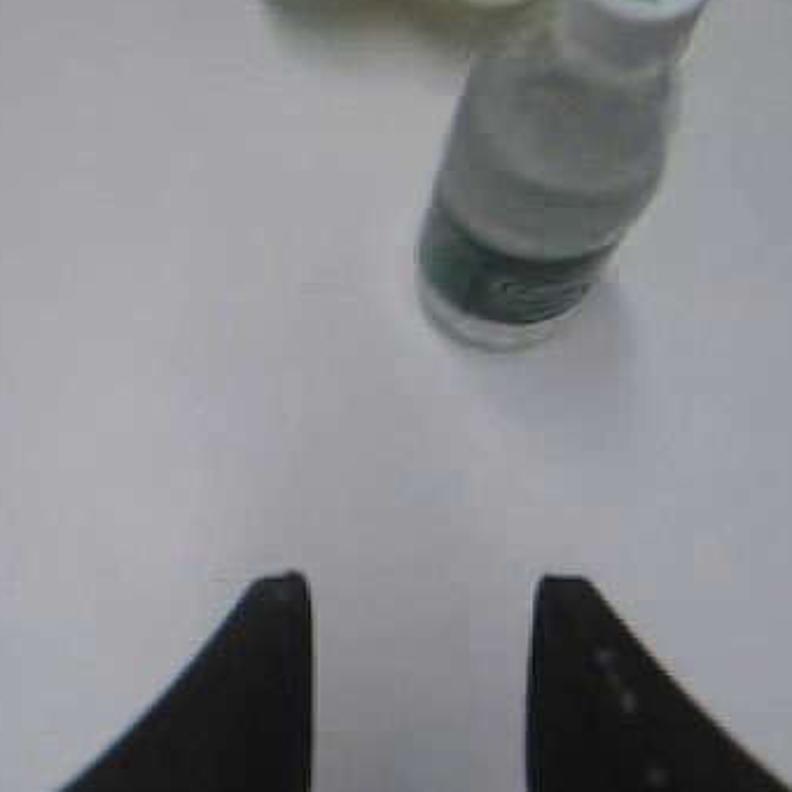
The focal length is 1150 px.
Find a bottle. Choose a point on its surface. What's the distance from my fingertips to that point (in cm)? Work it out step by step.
Where the fingertips would meet: at (416, 656), depth: about 12.0 cm
Bottle: at (552, 162), depth: about 28.5 cm
Forward = object depth - fingertip depth = 28.5 - 12.0 = 16.5 cm
Right of the fingertips: about 3.7 cm
Down from the fingertips: about -7.9 cm
Distance = sqrt(forward^2 + right^2 + down^2) = sqrt(16.5^2 + 3.7^2 + (-7.9)^2) = 18.7 cm
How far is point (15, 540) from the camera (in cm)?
35.1
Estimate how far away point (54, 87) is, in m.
0.409
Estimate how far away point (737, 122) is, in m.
0.429
